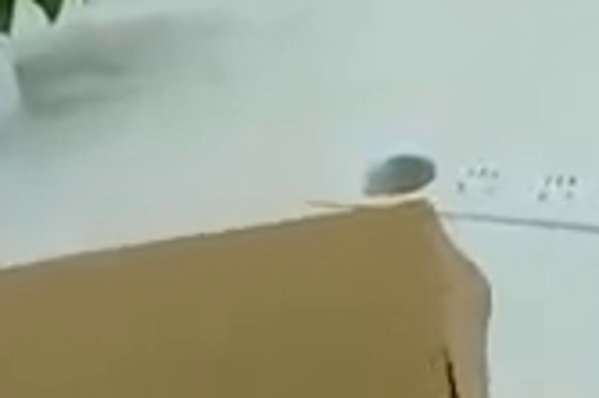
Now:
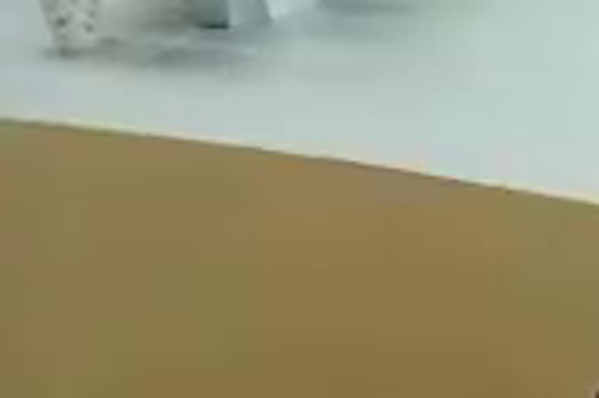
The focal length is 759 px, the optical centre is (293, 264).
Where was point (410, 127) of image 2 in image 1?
hidden
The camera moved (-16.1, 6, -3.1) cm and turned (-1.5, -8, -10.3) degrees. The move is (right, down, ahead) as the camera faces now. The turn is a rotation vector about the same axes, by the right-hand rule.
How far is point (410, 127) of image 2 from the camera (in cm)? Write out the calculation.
Match in image 1: hidden, so can't triangulate
Depth by eye ≈ 46.8 cm
